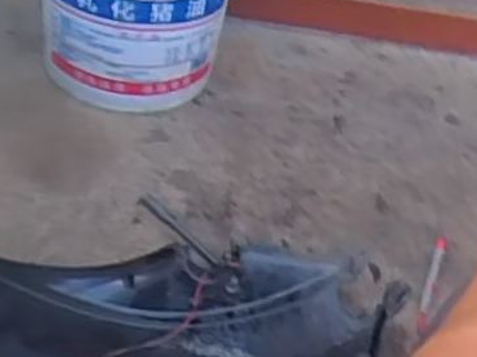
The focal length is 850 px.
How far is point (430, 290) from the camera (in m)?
1.005
